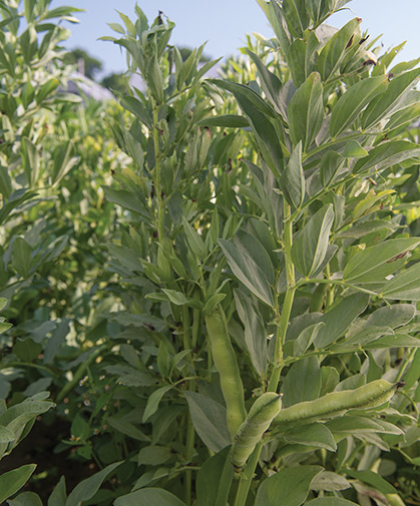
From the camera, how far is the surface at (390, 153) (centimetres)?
76.2 cm.

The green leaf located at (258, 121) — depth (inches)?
29.8 in.

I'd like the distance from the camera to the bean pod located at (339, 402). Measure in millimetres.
712 mm.

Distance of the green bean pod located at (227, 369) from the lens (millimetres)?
789 mm.

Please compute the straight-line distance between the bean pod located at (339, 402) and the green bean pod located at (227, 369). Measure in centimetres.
13.0 cm.

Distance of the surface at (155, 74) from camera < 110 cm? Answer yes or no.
Yes.

